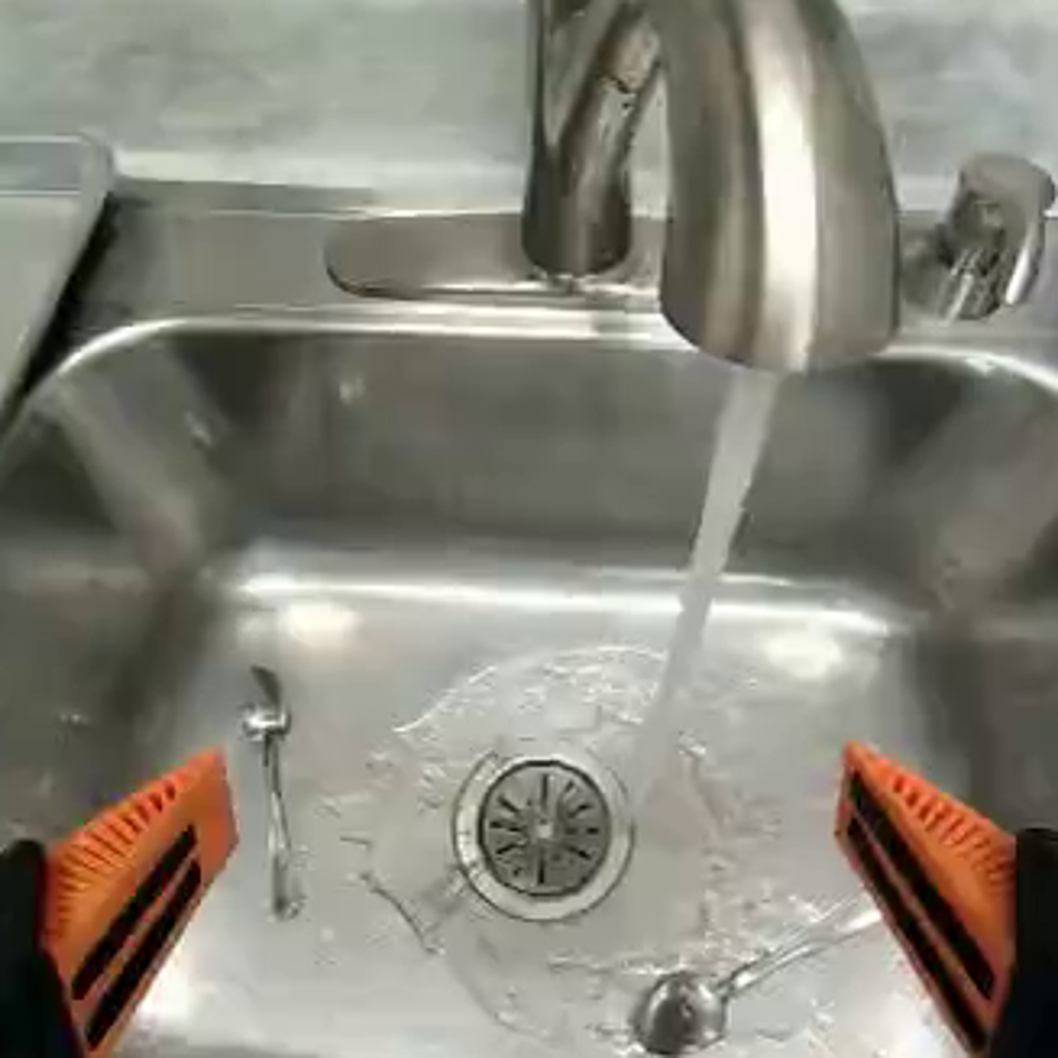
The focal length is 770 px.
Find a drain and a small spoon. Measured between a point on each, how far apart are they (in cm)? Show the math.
Drain: at (545, 836), depth ≈ 49.7 cm
Small spoon: at (681, 1014), depth ≈ 44.5 cm
Difference in the image plane ≈ 11.7 cm
Depth difference = 49.7 - 44.5 = 5.2 cm
Total distance = √(difference in the image plane² + depth difference²) = √(11.7² + 5.2²) = 12.8 cm
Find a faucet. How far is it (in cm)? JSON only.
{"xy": [687, 1], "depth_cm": 16.8}
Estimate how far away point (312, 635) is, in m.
0.536
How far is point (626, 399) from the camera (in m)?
0.418
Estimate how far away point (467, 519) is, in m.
0.509
